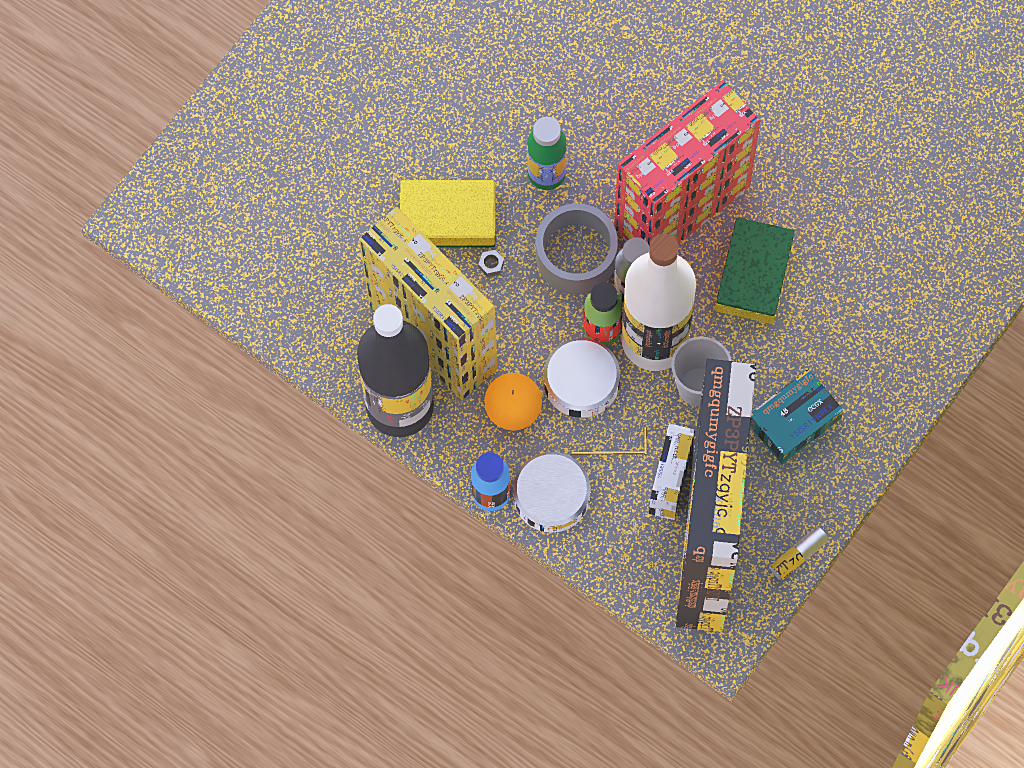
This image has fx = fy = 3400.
1. Depth reading at the bottle near x=657, y=305 in m? Answer in JSON.
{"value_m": 3.62}
2. What is the distance between the camera and the can near x=551, y=492 in m? Answer in JSON.
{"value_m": 3.73}
3. Estimate the camera's range to the battery near x=799, y=553. Measure in m. Answer in JSON.
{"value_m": 3.72}
4. What's the distance from my viewpoint to the box near x=671, y=471 in m? Answer in JSON.
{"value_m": 3.70}
5. Give me the range from the camera to pixel x=412, y=405. Measure in m. Answer in JSON.
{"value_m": 3.69}
